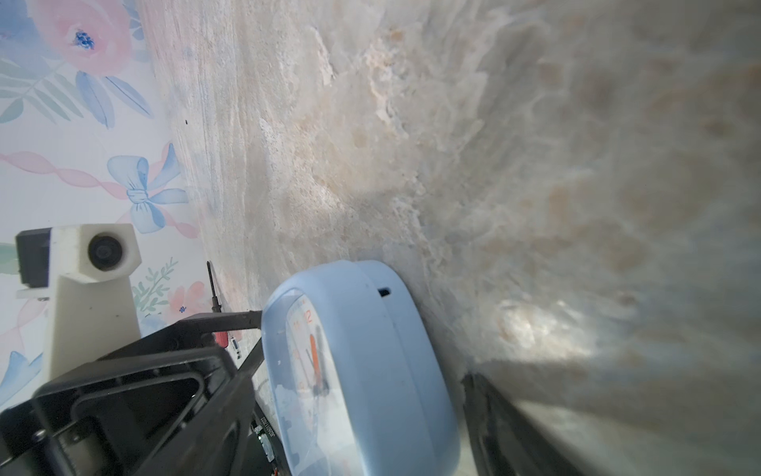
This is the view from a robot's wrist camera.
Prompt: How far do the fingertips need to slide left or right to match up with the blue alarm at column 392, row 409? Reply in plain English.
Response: 0.8 centimeters to the right to line up with the blue alarm.

